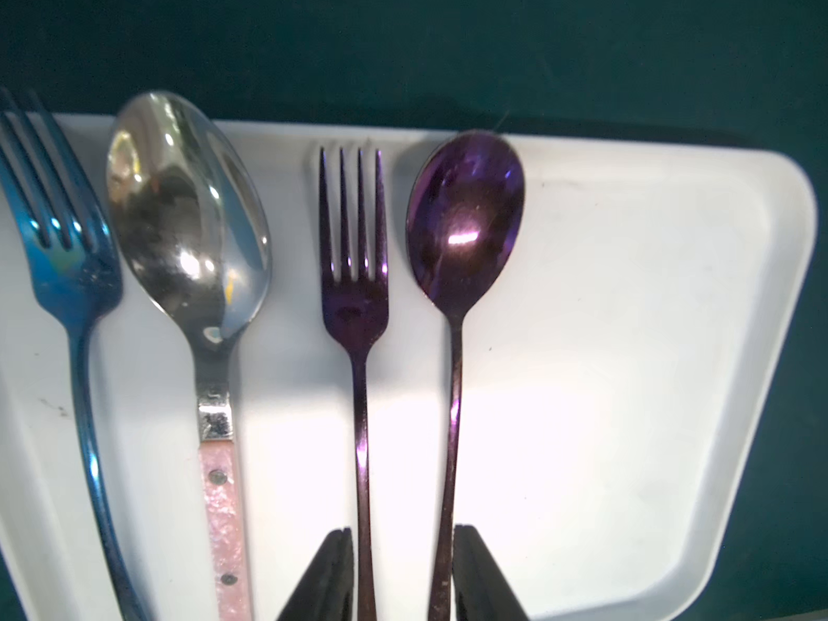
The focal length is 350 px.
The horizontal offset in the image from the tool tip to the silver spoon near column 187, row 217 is 62 mm to the left.
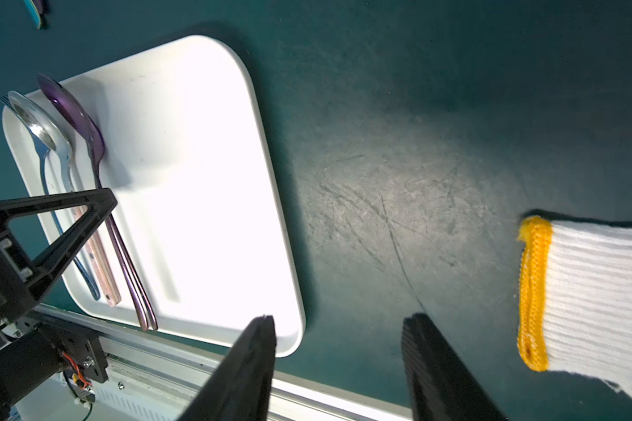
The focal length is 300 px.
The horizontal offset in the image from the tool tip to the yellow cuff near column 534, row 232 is 92 mm to the right.
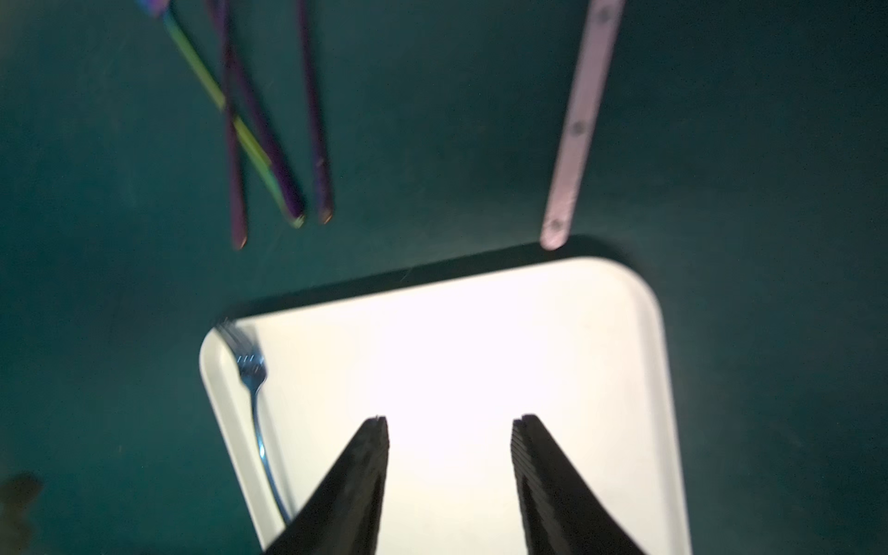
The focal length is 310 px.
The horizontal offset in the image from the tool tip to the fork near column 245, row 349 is 152 mm to the left.
